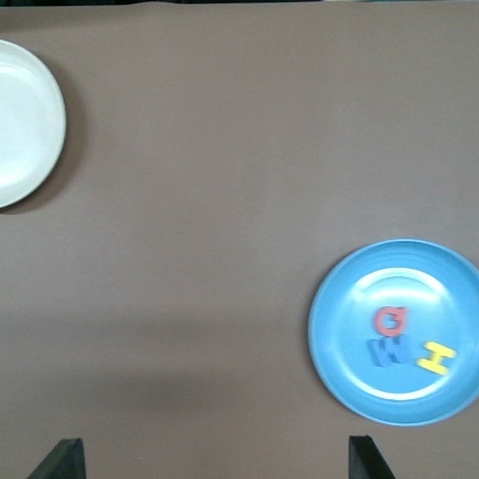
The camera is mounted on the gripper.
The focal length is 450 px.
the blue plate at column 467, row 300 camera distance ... 48 cm
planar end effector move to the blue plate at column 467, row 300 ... Right by 25 cm and up by 0 cm
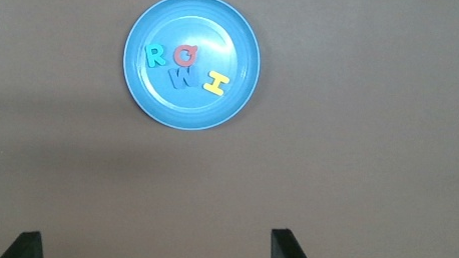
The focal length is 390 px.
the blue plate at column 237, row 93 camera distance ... 58 cm
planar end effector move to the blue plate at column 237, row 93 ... Right by 9 cm and up by 1 cm
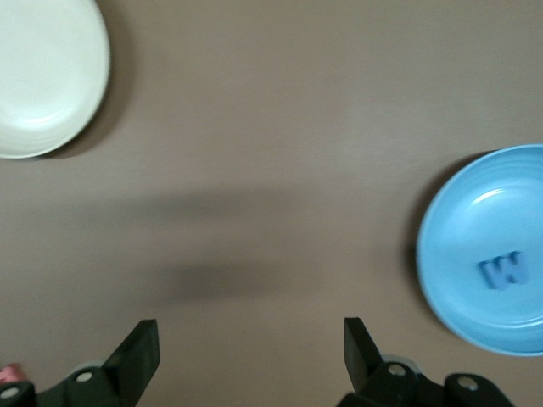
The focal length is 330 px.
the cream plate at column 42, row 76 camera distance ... 34 cm
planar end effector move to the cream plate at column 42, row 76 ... Left by 23 cm and up by 17 cm
